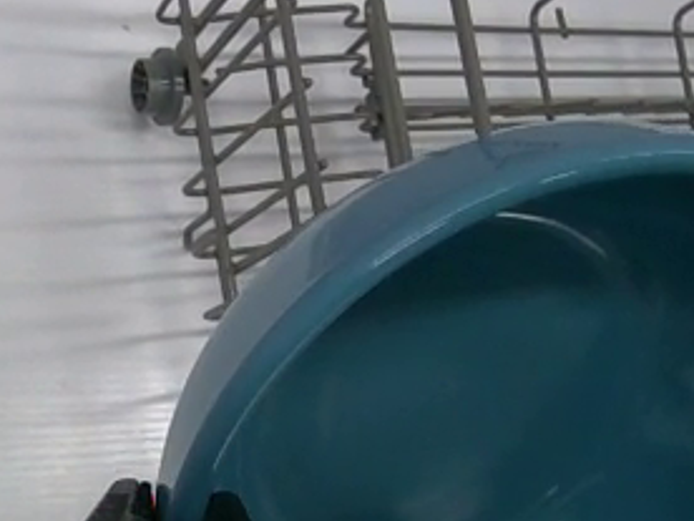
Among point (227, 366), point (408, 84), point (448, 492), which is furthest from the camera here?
point (408, 84)

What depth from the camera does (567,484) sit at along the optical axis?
0.182 m

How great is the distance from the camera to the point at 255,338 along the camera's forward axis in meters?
0.113

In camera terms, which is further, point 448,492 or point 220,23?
point 220,23

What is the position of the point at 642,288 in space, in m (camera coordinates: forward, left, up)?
(0.170, -0.048, -0.005)

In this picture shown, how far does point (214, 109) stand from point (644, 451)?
351 mm

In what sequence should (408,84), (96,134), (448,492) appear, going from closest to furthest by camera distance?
(448,492)
(96,134)
(408,84)

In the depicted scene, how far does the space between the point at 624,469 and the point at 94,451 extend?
0.306 metres

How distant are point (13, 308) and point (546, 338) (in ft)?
1.045

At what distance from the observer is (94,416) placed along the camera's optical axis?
438 mm

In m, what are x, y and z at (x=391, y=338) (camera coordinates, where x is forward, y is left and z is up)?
(0.165, -0.007, -0.013)

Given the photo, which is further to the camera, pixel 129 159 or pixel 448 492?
pixel 129 159

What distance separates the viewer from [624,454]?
0.593 feet

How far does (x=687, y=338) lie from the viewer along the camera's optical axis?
17.2cm

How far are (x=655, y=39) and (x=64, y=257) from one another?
0.394m

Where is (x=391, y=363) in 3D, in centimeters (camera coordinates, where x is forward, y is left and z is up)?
(16.7, -0.7, -1.8)

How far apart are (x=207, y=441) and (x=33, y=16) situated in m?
0.405

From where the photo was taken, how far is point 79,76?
1.555 ft

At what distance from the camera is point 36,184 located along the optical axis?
451 millimetres

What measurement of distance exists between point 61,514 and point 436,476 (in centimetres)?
29.2

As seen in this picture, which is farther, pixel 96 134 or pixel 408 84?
pixel 408 84

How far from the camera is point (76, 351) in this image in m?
0.441

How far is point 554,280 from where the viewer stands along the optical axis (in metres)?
0.168
